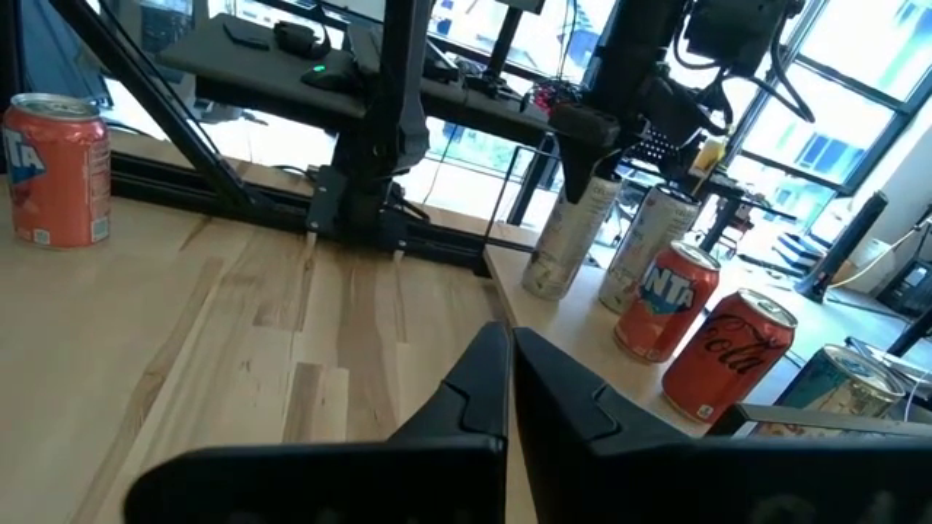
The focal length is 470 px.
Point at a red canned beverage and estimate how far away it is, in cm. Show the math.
Pixel: (680, 277)
Edges: (635, 354), (700, 249)
Apparent size = √((700 − 635)² + (354 − 249)²) = 123 px
Physical size ≈ 12.6 cm
Distance from the camera = focal length × physical size / apparent size = 470 × 12.6 / 123 = 48.1 cm
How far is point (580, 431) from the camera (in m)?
0.060
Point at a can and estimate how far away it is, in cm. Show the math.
Pixel: (56, 137)
Edges: (56, 95), (56, 246)
Apparent size = 246 − 95 = 151 px
Physical size ≈ 12.8 cm
Distance from the camera = focal length × physical size / apparent size = 470 × 12.8 / 151 = 39.8 cm
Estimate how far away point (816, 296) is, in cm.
380.3
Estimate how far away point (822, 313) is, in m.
3.616
